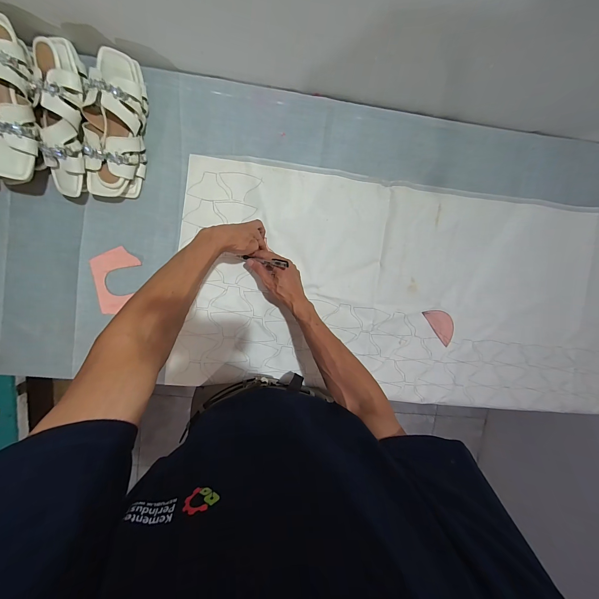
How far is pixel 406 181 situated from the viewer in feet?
2.049

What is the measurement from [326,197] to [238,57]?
0.333 metres

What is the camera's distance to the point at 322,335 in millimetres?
494

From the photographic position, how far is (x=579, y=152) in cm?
63.2

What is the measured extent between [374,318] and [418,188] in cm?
32.3

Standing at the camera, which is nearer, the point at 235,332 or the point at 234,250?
the point at 234,250

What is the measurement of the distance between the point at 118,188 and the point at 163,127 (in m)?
0.167

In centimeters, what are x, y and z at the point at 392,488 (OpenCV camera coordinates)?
(8.7, 17.8, 25.6)

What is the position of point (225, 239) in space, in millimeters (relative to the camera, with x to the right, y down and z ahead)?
(-125, -100, 454)

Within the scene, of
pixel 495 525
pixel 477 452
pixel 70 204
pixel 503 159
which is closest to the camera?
pixel 495 525

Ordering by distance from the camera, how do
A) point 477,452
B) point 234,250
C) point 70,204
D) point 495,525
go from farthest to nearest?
point 477,452, point 70,204, point 234,250, point 495,525

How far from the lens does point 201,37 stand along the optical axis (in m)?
0.538

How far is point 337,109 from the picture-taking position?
1.989ft

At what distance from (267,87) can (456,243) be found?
56.0 centimetres

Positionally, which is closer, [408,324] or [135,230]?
[135,230]

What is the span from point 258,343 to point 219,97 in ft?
1.792

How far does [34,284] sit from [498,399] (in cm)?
116.1

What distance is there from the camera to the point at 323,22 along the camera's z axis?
20.24 inches

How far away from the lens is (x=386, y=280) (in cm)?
65.7

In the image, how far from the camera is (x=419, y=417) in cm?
153.7

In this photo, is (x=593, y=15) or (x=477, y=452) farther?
(x=477, y=452)

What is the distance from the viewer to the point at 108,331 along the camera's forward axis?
276 mm

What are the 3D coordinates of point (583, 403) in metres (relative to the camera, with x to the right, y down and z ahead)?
(0.795, 0.293, 0.758)
